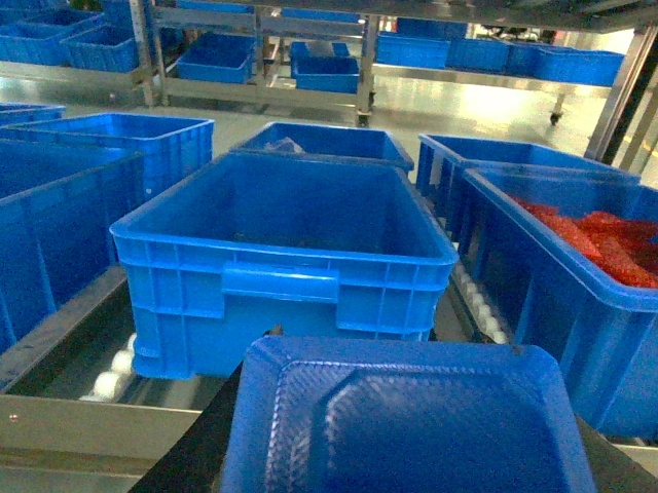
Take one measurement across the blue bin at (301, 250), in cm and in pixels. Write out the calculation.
Actual size ≈ 31.1 cm
Edge pixels: (128, 282), (437, 226)
Size in the image = √((437 - 128)² + (282 - 226)²) = 314 px
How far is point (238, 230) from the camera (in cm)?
79.2
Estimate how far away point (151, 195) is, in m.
0.858
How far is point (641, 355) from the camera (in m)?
0.361
